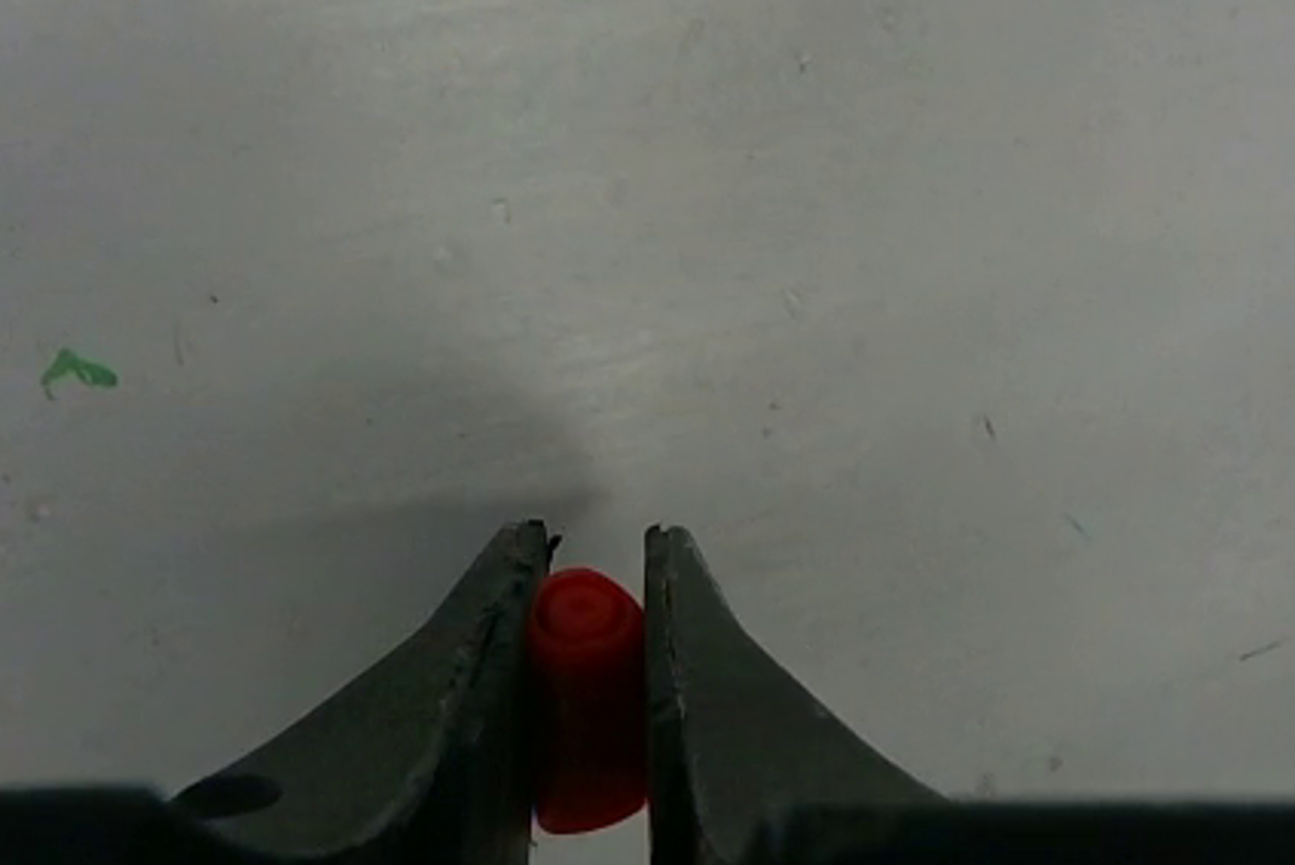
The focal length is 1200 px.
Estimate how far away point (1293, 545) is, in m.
0.222
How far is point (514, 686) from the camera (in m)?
0.101
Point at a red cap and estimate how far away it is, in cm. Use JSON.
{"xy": [587, 625], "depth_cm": 11.9}
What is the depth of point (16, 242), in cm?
13.4
